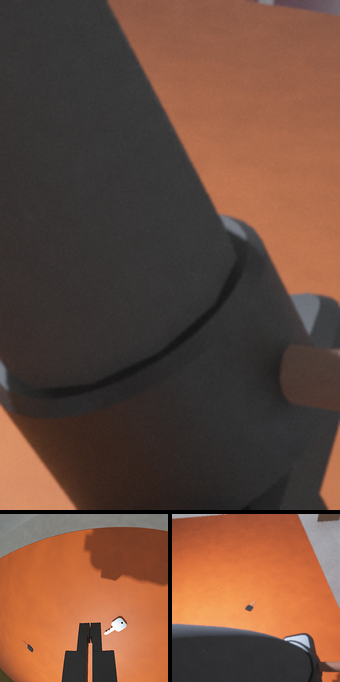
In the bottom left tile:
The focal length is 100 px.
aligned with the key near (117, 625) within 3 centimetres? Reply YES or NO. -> NO.
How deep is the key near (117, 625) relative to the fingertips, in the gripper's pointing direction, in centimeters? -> Close to 3.9 centimetres.
